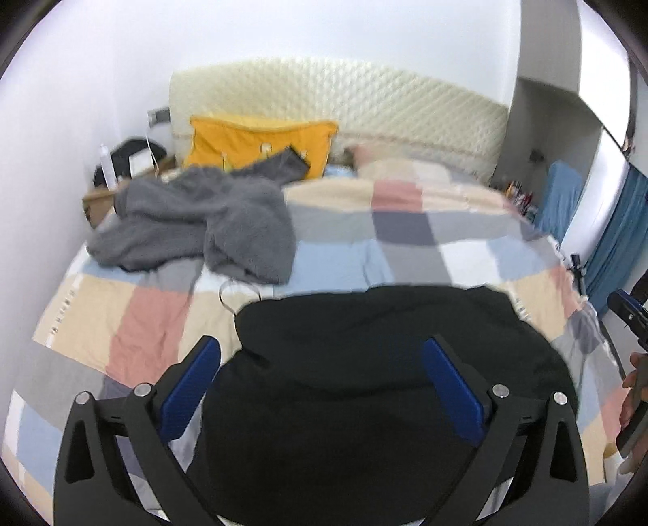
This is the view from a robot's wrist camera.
- Point to a grey fleece garment, then give the depth in millimetres.
= (211, 219), 534 mm
- What depth would a depth sensor at the camera report for the black garment at pixel (385, 364)? (Unit: millimetres)
= 219
- How far is the checked quilt at pixel (134, 324) from me, looking through this camera? (Unit: millimetres)
= 386
- Determine the additional camera distance of the surface at (290, 204) over the surface at (256, 382). (Unit: millimetres)
= 468
- Where in the image can you see a cream quilted headboard?
= (365, 101)
- Is the surface at (335, 164) less than 2200 mm out from the lens?
= yes
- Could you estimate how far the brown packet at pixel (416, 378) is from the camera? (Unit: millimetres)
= not found
